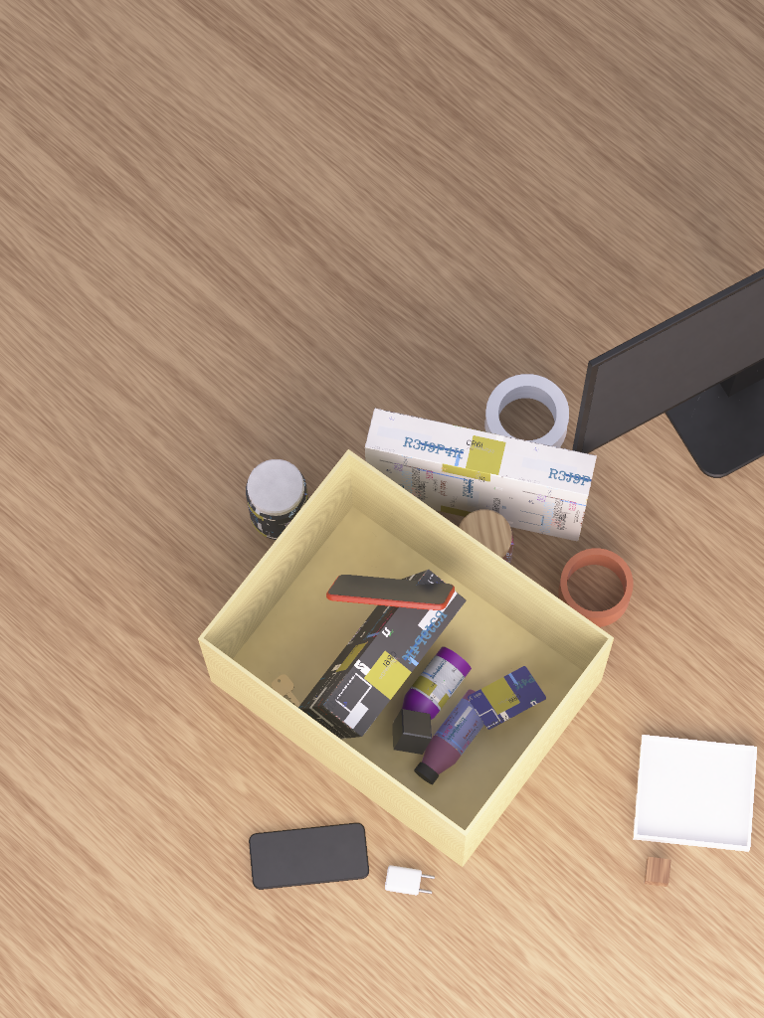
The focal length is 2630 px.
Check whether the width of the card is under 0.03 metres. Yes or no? No.
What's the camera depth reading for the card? 3.3 metres or so.
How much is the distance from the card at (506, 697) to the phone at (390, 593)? The distance is about 0.2 metres.
